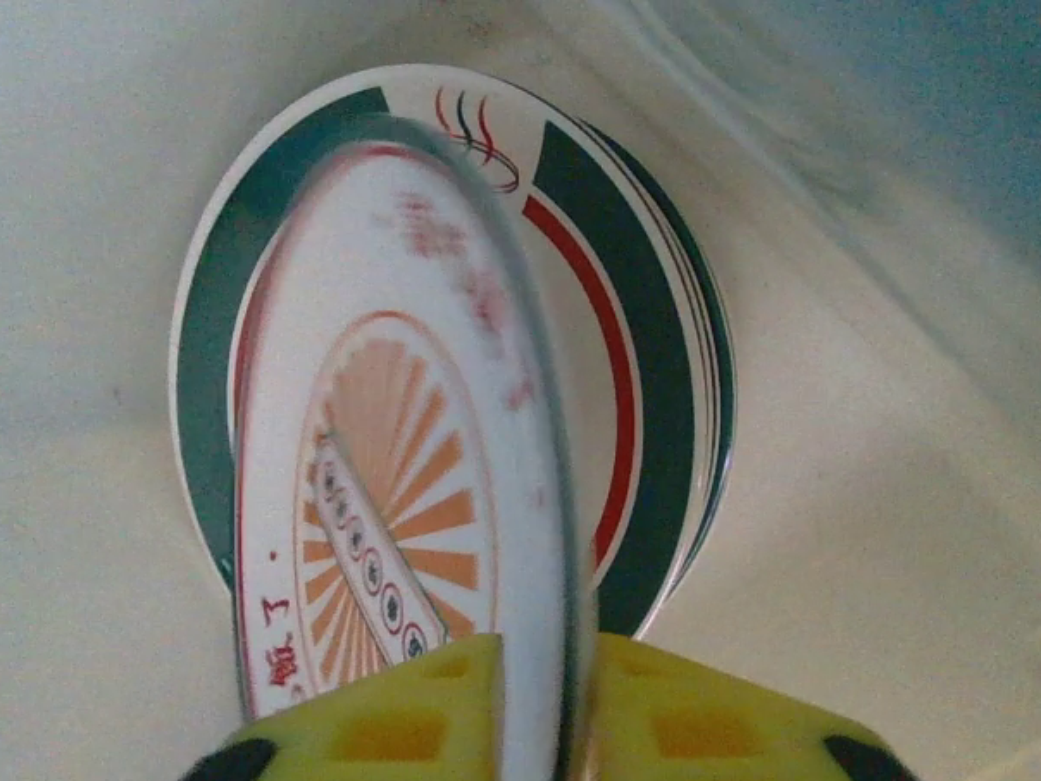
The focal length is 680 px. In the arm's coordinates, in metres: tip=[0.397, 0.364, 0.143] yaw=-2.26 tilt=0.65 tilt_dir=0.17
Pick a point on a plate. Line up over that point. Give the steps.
Plate: at (395, 502)
Where the gripper would land: (752, 518)
Gap right in the picture ≈ -0.060 m
Gap up in the picture ≈ 0.013 m
Picture right, in the arm's axes = (cos(yaw), sin(yaw)) = (cos(-2.26), sin(-2.26)) = (-0.636, -0.772)
Picture up, in the arm's axes = (-sin(yaw), cos(yaw)) = (0.772, -0.636)
Move = gap right × picture right + gap up × picture up = -0.060 × (-0.636, -0.772) + 0.013 × (0.772, -0.636) = (0.048, 0.038) m
Target = tip + move = (0.397, 0.364) + (0.048, 0.038) = (0.445, 0.402) m
Length of the move = √(0.048² + 0.038²) = 0.061 m
Lined up to begin with (within 0.02 m)? 0.061 ≥ 0.02, so no
